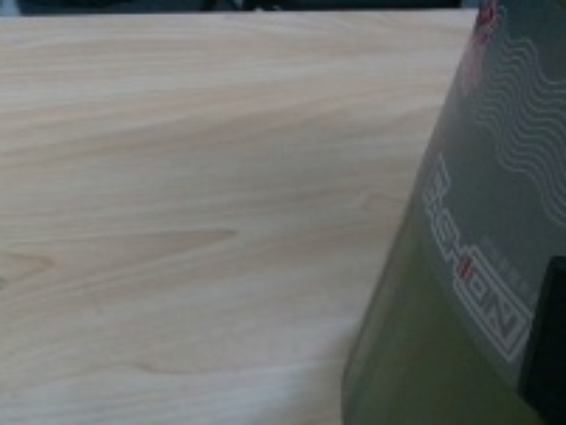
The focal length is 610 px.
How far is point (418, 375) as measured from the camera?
137mm

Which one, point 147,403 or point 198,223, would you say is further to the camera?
point 198,223

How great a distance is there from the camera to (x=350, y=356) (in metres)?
0.192

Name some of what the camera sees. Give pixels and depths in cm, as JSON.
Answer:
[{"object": "green plastic bin", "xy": [556, 240], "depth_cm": 9.9}]

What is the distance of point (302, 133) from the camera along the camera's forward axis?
0.310 m

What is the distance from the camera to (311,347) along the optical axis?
0.672 ft

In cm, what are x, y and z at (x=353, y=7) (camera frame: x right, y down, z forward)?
(10.5, -32.3, 102.6)

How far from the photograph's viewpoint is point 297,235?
0.812 feet

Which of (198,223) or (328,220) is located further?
(328,220)

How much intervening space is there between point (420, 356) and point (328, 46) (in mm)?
295

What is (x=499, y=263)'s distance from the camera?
10.7 centimetres

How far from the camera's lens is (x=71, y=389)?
0.547 feet

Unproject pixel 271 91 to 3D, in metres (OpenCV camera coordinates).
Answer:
(-0.007, -0.064, 0.335)

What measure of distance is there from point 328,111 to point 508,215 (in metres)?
0.234

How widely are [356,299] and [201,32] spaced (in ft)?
0.703

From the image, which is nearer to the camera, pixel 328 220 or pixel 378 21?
pixel 328 220

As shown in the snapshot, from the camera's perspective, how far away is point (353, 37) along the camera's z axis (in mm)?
417

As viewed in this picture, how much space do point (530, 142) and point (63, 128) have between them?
0.698ft
